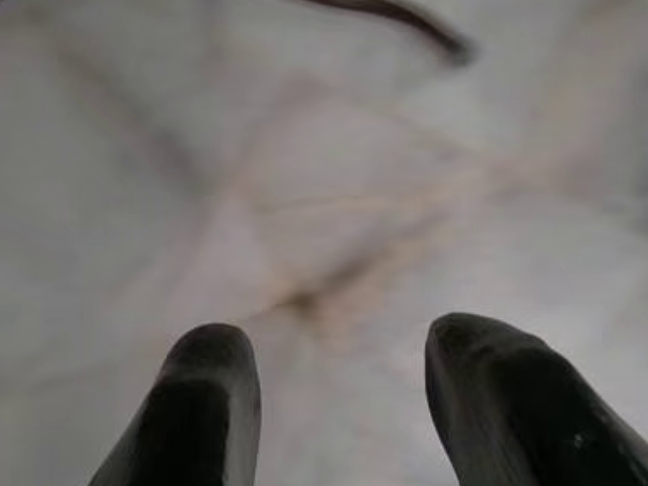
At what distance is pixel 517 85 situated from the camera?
0.81 m

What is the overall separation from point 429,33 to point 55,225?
18.05 inches

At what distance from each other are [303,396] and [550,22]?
0.52m

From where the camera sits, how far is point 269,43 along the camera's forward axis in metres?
0.81

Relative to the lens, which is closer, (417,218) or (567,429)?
(567,429)

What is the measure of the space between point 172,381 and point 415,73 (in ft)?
2.52

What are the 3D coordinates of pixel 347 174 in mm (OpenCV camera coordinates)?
(25, -74, 765)

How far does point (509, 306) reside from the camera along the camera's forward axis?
2.372 feet

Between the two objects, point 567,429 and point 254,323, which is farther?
point 254,323

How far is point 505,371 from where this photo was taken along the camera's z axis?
75 millimetres

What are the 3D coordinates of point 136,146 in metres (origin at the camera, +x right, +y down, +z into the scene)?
(-0.214, -0.109, 0.784)

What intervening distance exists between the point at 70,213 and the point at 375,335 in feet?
1.20

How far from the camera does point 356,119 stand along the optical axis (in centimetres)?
78.7

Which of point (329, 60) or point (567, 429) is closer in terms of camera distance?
point (567, 429)

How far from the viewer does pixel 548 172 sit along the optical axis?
2.585 ft

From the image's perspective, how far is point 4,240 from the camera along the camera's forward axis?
2.486ft

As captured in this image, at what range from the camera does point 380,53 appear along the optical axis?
810 mm

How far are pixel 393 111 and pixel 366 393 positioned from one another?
32.0 cm

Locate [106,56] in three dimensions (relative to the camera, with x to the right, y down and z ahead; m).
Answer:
(-0.256, -0.219, 0.807)

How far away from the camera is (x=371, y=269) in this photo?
2.351ft

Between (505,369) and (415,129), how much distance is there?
730mm
